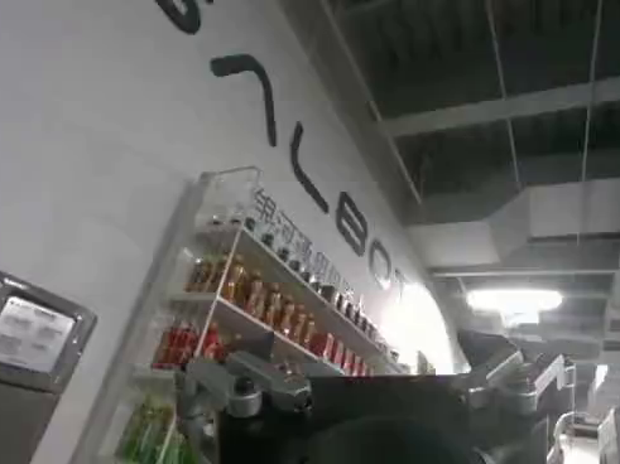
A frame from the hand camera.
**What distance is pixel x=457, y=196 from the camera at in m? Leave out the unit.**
4.93

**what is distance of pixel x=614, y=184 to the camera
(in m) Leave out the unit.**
4.07

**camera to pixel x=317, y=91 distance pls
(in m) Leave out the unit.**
3.35

